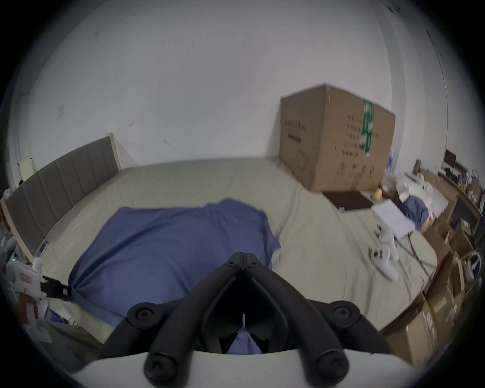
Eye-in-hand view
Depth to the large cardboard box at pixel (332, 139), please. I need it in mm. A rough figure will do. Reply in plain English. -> The photo places the large cardboard box at pixel (332, 139) at a depth of 497 mm.
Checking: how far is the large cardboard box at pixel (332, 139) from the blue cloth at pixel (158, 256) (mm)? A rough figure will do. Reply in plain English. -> The vector from the large cardboard box at pixel (332, 139) to the blue cloth at pixel (158, 256) has a length of 746 mm.
